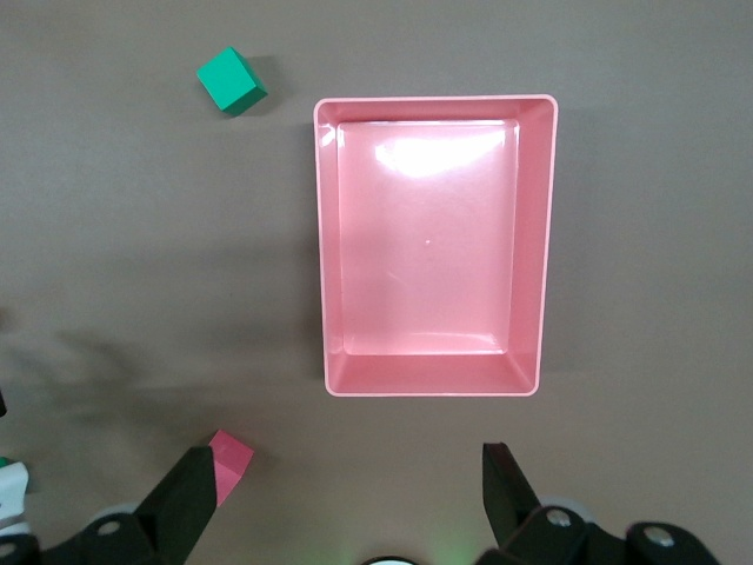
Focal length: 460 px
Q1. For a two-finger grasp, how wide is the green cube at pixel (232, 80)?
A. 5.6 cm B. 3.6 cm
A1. A

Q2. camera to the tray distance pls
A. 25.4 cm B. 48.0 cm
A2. B

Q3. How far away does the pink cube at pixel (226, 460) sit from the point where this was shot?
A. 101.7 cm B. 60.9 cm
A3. B

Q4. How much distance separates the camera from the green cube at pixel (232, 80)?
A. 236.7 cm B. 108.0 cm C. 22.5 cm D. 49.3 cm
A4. D

